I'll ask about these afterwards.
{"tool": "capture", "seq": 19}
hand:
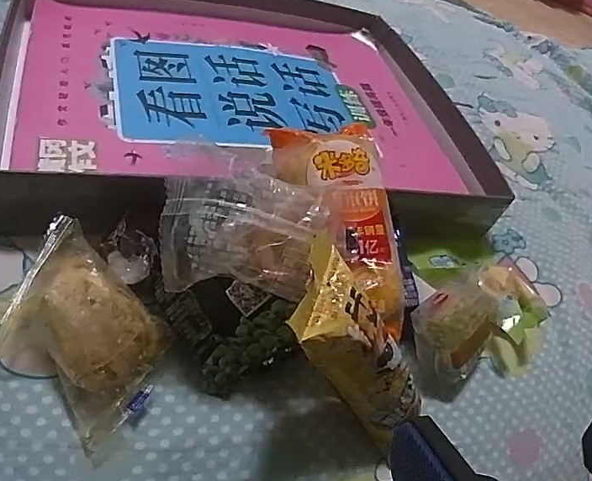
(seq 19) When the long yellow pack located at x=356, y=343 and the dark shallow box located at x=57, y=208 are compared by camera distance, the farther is the dark shallow box.
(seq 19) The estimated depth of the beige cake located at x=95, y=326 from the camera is 17.0 cm.
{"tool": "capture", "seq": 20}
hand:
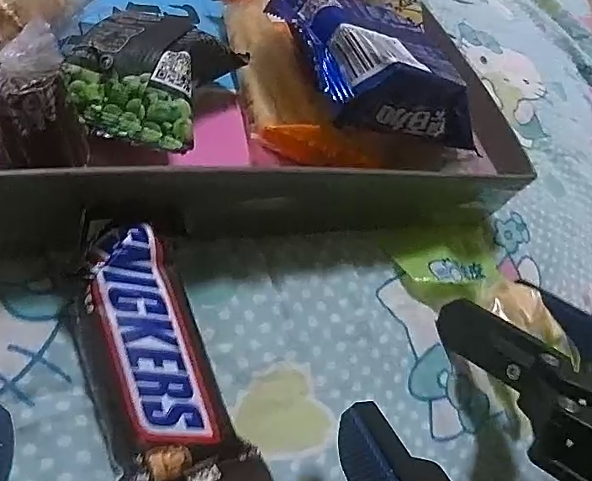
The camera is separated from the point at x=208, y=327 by 14.4 cm.
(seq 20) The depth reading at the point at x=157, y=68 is 13.7 cm.
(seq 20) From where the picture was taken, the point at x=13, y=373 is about 10.9 cm away.
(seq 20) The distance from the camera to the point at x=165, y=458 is 10.6 cm.
